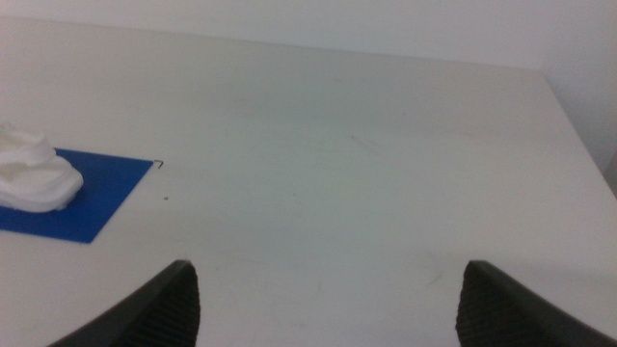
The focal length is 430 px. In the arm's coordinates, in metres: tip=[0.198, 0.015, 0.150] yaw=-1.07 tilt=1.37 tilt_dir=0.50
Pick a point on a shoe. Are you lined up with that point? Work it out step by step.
Shoe: at (35, 177)
Going straight down, the gripper lands: below the image
Gap right in the image ≈ -0.207 m
Gap up in the image ≈ 0.185 m
Image right, in the arm's axes = (cos(yaw), sin(yaw)) = (cos(-1.07), sin(-1.07)) = (0.480, -0.877)
Image up, in the arm's axes = (-sin(yaw), cos(yaw)) = (0.877, 0.480)
Move = gap right × image right + gap up × image up = -0.207 × (0.480, -0.877) + 0.185 × (0.877, 0.480) = (0.063, 0.270) m
New position = tip + move = (0.198, 0.015) + (0.063, 0.270) = (0.261, 0.285) m
Length of the move = √(0.063² + 0.270²) = 0.277 m
Lined up (within 0.02 m)? 0.277 ≥ 0.02, so no
